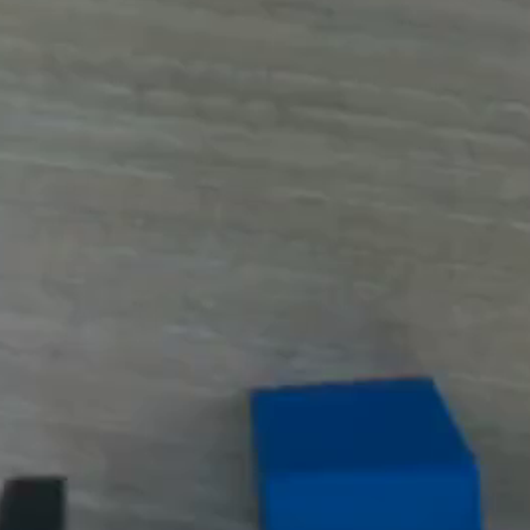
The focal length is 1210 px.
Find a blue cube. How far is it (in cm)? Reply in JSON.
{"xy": [368, 471], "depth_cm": 14.4}
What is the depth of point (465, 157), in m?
0.165
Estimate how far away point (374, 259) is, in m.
0.167
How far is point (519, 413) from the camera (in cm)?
17.1
